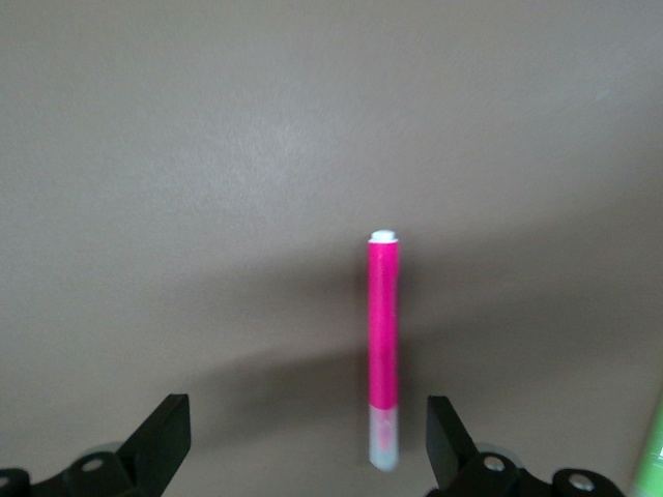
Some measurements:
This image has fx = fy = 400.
**Where does the pink marker sit laterally compared with the fingertips?**
Right: 0.036 metres.

**Vertically, in the tool's frame, how far is it from the tool tip's line to the pink marker?**
Up: 0.011 metres.

**What's the approach-axis offset to the pink marker from the fingertips?**
0.050 metres.

